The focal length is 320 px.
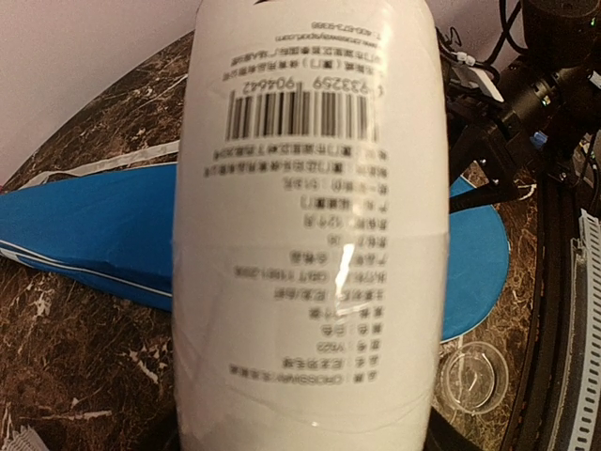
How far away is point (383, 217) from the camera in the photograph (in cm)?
4.8

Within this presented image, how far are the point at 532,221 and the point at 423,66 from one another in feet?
1.282

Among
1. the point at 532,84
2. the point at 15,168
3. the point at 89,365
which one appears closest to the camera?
the point at 532,84

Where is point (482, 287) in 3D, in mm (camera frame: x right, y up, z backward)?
(183, -58, -270)

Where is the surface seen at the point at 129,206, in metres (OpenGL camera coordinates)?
(-0.161, 0.020, -0.291)

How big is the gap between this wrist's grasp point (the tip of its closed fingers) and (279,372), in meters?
0.057

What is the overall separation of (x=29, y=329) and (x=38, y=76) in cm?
39.1

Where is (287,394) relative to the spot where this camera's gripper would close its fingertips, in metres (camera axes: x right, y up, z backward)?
(-0.003, 0.028, 0.047)

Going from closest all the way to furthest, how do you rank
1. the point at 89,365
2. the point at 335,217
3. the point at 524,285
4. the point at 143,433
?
1. the point at 335,217
2. the point at 143,433
3. the point at 89,365
4. the point at 524,285

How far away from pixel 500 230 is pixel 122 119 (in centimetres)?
52.3

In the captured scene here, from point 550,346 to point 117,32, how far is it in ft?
2.628

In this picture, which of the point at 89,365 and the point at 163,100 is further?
the point at 163,100

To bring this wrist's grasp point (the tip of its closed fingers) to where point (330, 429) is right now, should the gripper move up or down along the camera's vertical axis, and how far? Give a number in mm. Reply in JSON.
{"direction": "up", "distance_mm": 21}

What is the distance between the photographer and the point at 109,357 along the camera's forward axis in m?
0.243

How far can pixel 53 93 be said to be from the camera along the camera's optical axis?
1.340 ft

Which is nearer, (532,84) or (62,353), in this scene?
(532,84)

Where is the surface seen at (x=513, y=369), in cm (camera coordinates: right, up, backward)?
(20.9, -13.5, -23.5)

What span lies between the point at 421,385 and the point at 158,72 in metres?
0.597

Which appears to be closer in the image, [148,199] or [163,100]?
[148,199]

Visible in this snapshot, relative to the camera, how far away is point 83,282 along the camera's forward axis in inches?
10.56

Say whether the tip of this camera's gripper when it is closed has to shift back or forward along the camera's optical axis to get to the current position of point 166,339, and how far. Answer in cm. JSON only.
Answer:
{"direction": "forward", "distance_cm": 16.4}

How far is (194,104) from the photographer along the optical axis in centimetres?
5.6

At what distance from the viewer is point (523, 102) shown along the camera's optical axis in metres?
0.188

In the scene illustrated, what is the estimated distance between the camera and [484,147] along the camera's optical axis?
186 mm

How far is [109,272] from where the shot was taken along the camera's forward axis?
0.255 metres

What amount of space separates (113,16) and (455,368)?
72.2 centimetres

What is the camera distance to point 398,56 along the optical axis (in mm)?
50
